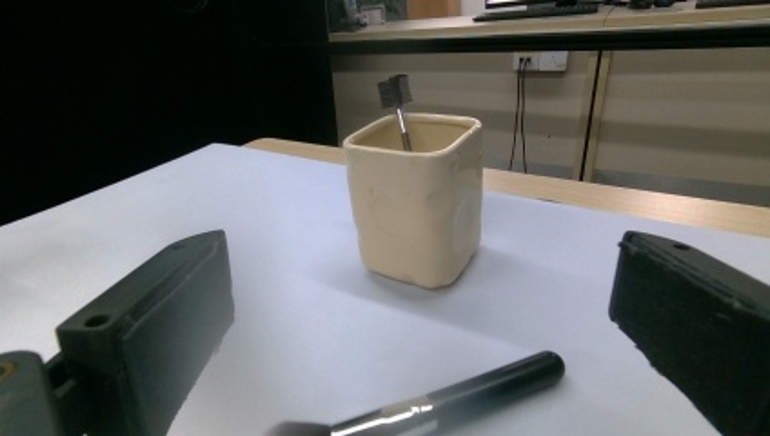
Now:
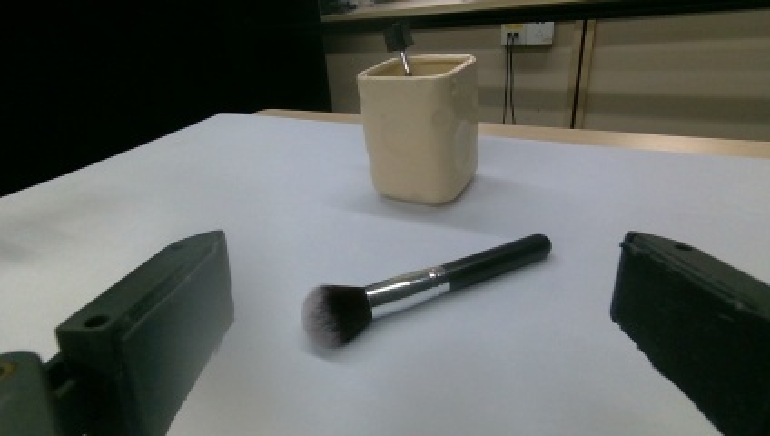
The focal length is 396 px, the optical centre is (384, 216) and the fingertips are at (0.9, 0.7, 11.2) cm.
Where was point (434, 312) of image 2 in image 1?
out of view
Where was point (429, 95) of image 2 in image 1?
[424, 173]
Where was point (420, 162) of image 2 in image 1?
[413, 244]
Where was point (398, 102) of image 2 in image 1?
[389, 177]
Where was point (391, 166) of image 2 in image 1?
[381, 243]
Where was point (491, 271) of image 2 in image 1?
[489, 403]
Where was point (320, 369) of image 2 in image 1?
out of view
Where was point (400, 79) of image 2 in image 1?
[392, 152]
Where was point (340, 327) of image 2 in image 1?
out of view
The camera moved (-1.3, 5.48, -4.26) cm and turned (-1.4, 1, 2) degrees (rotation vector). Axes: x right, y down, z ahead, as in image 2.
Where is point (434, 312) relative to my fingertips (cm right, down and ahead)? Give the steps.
Same point in image 1: out of view, so can't triangulate
Estimated depth ≈ 23.6 cm
Right of the camera = (x - centre x) * depth / focal length = (434 - 384) * 23.6 / 396 = 3.0 cm
Down from the camera = (y - centre y) * depth / focal length = (312 - 216) * 23.6 / 396 = 5.7 cm
Offset = (right, down, depth) - fingertips = (3.0, 5.7, 23.6) - (0.9, 0.7, 11.2) = (2.1, 5.0, 12.4) cm
Between the fingers? no
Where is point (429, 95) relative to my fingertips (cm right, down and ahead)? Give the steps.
Same point in image 1: (424, 173)
Lens distortion: small
Corrected for the turn = (424, 173) rotated by (1.4, -1, -2) degrees = (415, 162)
Parallax in y = 162 - 95 = 67 px
Pixels from centre = 162 - 216 = -54 px
Depth = (focal length * move down - pixels from centre * move ahead) / parallax = (396 * 5.48 - (-54) * (-4.26)) / 67 = (2170.08 - 230.04) / 67 = 1940.04 / 67 = 29.0 cm
Right of the camera = (x - centre x) * depth / focal length = (429 - 384) * 29.0 / 396 = 3.3 cm
Down from the camera = (y - centre y) * depth / focal length = (95 - 216) * 29.0 / 396 = -8.9 cm
Offset = (right, down, depth) - fingertips = (3.3, -8.9, 29.0) - (0.9, 0.7, 11.2) = (2.4, -9.6, 17.8) cm
Between the fingers? no
